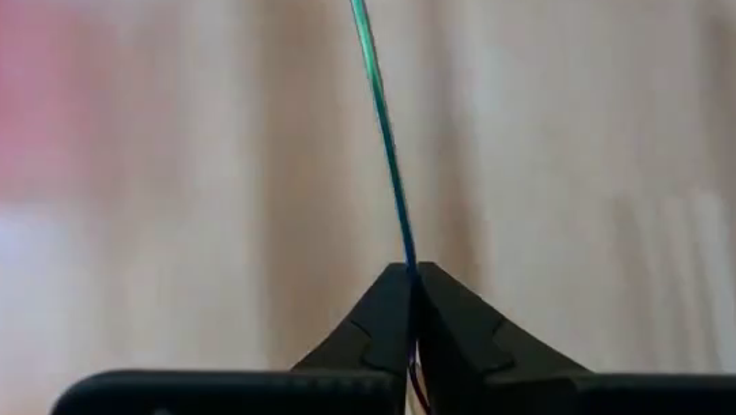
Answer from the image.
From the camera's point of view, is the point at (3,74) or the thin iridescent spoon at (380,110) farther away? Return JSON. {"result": "point at (3,74)"}
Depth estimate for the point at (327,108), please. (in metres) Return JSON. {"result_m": 0.17}
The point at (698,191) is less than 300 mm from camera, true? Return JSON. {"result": true}
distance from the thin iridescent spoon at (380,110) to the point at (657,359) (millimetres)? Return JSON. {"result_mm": 130}
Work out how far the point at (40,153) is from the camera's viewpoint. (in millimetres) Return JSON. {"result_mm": 189}
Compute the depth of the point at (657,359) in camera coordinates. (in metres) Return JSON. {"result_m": 0.15}
